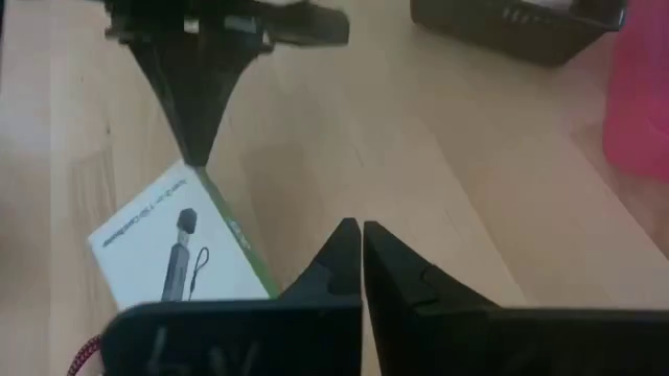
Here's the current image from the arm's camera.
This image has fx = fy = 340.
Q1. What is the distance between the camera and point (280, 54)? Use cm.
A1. 31

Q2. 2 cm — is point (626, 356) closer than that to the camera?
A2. no

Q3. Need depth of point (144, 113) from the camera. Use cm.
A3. 29

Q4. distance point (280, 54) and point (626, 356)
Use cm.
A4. 32

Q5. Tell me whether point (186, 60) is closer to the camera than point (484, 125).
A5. yes

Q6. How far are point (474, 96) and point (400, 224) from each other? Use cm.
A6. 13

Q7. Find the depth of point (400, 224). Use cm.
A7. 23

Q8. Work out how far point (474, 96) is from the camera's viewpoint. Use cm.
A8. 28

